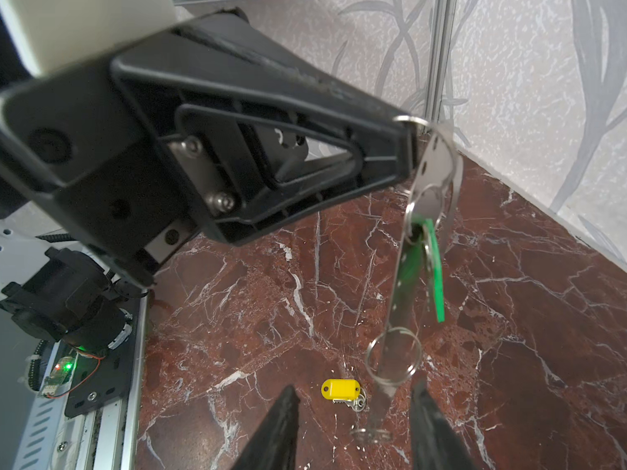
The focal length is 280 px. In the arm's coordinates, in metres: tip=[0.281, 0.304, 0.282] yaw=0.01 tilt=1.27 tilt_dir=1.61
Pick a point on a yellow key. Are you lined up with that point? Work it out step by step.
Yellow key: pixel (342, 390)
Spot straight below the gripper: below the image
Gap right in the image ≈ -0.027 m
Gap up in the image ≈ 0.094 m
Image right, in the arm's axes = (cos(yaw), sin(yaw)) = (cos(0.01), sin(0.01)) = (1.000, 0.010)
Image up, in the arm's axes = (-sin(yaw), cos(yaw)) = (-0.010, 1.000)
Move = gap right × image right + gap up × image up = -0.027 × (1.000, 0.010) + 0.094 × (-0.010, 1.000) = (-0.028, 0.094) m
New position = tip + move = (0.281, 0.304) + (-0.028, 0.094) = (0.253, 0.398) m
Distance to move = √((-0.028)² + 0.094²) = 0.098 m
Lined up (within 0.02 m)? 0.098 ≥ 0.02, so no
